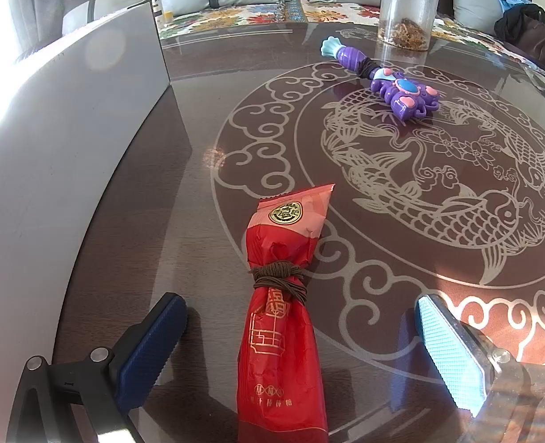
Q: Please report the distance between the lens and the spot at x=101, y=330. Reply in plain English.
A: The camera is separated from the spot at x=101, y=330 by 4 inches.
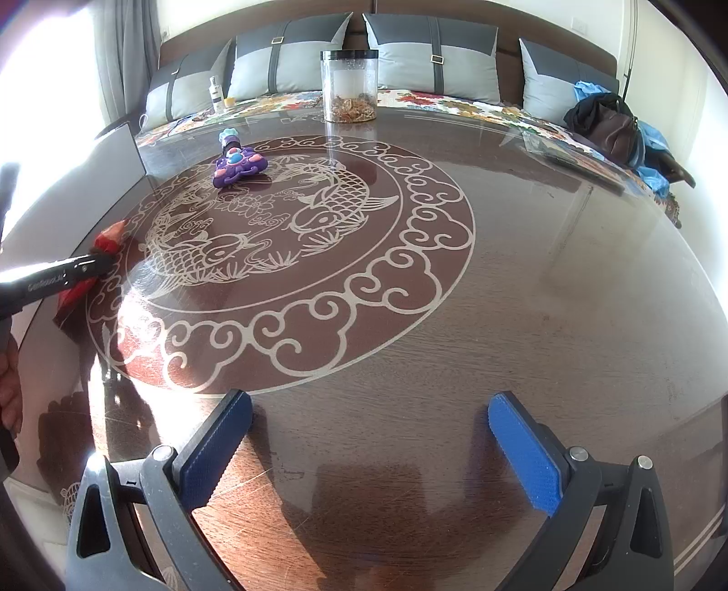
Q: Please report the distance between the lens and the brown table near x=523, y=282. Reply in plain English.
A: The camera is separated from the brown table near x=523, y=282 by 6 inches.
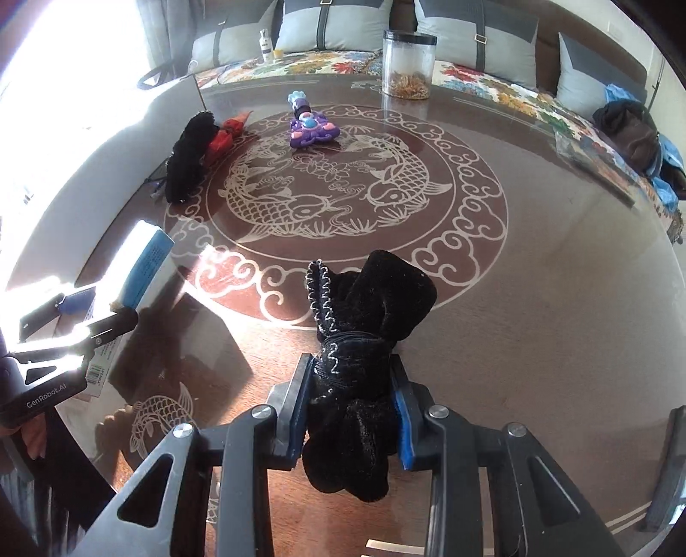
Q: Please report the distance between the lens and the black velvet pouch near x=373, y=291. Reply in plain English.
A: The camera is separated from the black velvet pouch near x=373, y=291 by 5 inches.
